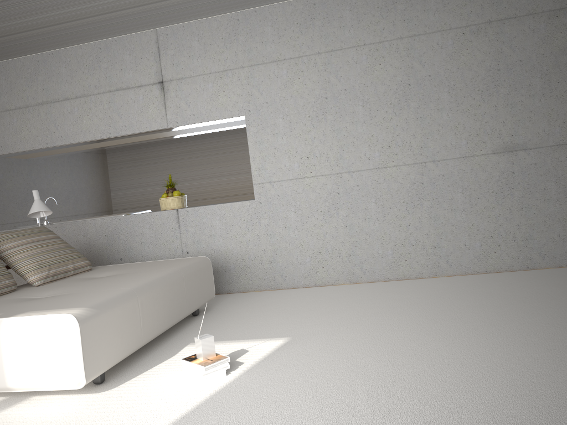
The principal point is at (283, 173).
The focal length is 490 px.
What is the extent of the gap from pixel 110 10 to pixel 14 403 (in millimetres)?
3723

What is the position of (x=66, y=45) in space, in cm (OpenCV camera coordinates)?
(-262, -155, 591)

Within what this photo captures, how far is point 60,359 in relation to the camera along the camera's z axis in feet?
9.31

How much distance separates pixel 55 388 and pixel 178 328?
1426mm

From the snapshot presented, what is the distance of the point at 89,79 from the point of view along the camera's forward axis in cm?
592

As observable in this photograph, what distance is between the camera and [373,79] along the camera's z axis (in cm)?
518

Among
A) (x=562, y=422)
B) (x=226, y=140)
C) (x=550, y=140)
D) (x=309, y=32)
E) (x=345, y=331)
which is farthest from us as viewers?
(x=226, y=140)

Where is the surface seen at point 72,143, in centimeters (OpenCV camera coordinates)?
(-258, -36, 599)

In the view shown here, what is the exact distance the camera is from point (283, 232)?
5.38 metres

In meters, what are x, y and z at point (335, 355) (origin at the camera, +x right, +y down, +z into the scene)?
(0.33, 1.16, 3.10)

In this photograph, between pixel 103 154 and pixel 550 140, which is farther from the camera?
pixel 103 154

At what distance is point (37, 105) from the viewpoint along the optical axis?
6.09 meters

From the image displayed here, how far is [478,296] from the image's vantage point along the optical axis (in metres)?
4.07

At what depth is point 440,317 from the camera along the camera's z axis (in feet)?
11.9

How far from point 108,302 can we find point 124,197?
7.49 meters

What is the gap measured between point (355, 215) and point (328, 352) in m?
2.21

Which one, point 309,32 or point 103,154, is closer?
point 309,32

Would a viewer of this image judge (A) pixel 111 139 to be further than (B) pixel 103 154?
No

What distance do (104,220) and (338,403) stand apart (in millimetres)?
4247

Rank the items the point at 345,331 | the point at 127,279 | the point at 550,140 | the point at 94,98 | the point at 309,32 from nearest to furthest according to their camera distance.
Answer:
1. the point at 345,331
2. the point at 127,279
3. the point at 550,140
4. the point at 309,32
5. the point at 94,98

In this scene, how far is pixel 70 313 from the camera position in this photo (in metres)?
2.88

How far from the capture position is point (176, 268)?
169 inches

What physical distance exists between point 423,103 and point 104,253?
4053 mm
